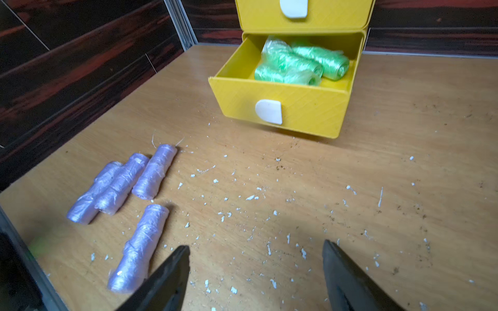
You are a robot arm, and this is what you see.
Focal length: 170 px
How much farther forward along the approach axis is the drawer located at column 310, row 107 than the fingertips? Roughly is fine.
15 cm
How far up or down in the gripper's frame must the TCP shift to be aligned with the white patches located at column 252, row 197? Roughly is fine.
10 cm down
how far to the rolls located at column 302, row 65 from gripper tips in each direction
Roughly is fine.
7 cm right; 8 cm up; 24 cm forward
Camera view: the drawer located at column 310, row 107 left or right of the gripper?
Right
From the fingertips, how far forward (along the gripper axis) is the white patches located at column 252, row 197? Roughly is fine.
16 cm
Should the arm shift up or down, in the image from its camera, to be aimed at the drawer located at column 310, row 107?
Up
